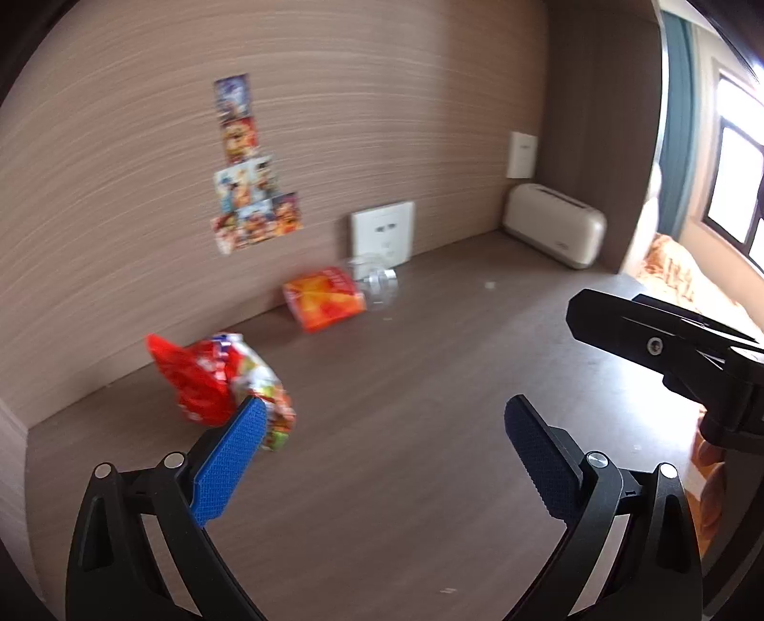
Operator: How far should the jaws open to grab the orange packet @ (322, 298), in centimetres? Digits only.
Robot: 6
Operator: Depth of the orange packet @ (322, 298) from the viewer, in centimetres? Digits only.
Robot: 26
